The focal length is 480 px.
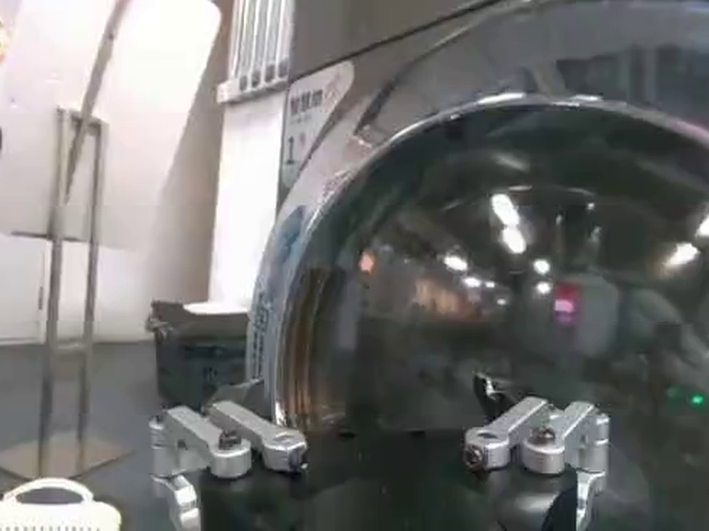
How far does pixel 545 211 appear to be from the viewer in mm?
362

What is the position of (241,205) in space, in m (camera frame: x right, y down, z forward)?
(-0.486, -0.257, 2.065)

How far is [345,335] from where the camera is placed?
485mm

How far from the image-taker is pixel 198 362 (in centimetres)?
163.2

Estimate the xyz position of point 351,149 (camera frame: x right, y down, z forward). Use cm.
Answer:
(-0.3, -10.3, 42.8)

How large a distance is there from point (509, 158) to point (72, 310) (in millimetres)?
2994

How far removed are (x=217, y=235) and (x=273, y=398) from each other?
1.839 m

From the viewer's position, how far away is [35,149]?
51.50 inches

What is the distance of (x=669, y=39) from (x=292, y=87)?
1.307ft

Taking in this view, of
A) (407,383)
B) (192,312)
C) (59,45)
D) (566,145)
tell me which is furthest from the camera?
(192,312)

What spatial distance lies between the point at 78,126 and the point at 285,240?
4.106 feet

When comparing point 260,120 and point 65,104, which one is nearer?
point 65,104

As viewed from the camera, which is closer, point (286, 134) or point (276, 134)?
point (286, 134)

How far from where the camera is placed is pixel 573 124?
31.8cm

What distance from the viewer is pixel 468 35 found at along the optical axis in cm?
36.1

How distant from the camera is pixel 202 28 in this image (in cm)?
164.9

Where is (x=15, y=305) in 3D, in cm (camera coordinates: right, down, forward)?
(-194.8, 22.8, 269.9)

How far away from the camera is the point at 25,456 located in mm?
1365

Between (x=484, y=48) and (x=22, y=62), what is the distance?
1.344m

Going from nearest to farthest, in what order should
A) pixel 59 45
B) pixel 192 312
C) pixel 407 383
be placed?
pixel 407 383
pixel 59 45
pixel 192 312

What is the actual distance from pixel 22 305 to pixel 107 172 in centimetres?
173.2

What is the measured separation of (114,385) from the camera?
2119mm
